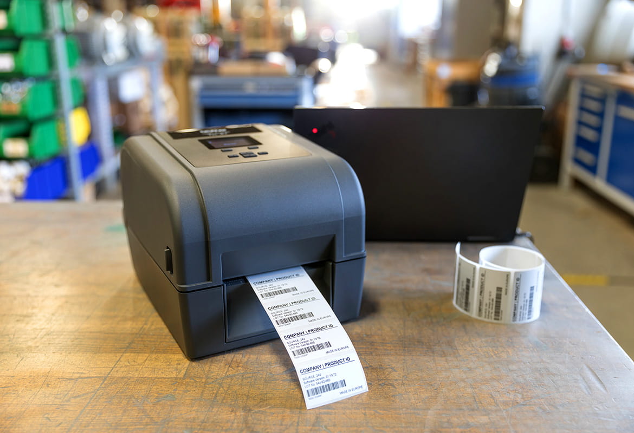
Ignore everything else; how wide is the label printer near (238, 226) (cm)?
approximately 23.2cm
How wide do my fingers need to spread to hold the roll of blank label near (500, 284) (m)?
approximately 0.100m
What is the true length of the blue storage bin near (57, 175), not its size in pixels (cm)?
approximately 28.3cm
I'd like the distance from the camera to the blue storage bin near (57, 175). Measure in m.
approximately 2.825m
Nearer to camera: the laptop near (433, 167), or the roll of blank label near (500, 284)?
the roll of blank label
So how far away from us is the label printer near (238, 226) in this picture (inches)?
approximately 34.8in
